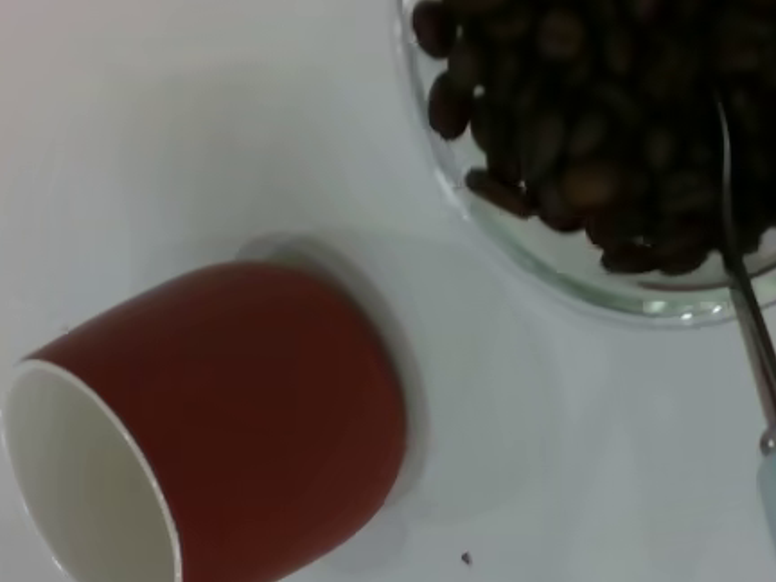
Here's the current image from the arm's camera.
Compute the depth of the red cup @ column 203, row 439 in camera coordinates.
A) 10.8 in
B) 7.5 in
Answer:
A
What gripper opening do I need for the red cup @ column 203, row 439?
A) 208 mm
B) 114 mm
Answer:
B
